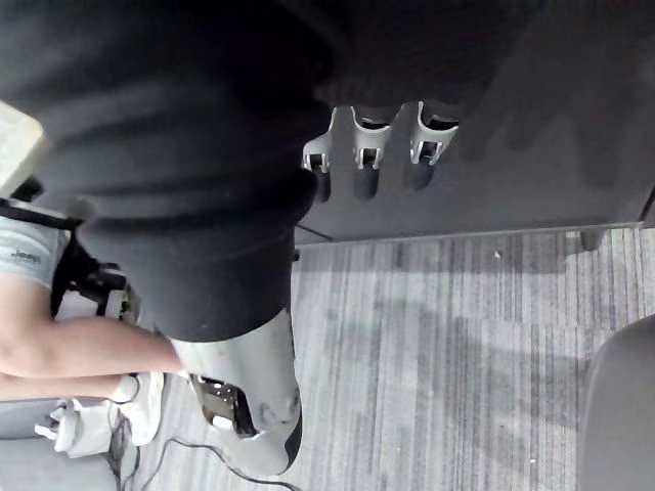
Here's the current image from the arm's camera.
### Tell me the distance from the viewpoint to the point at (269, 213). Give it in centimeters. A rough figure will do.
7cm from the camera.

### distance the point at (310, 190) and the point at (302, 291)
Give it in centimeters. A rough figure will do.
80cm or so.

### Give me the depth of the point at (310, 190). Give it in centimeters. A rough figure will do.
Approximately 8cm.

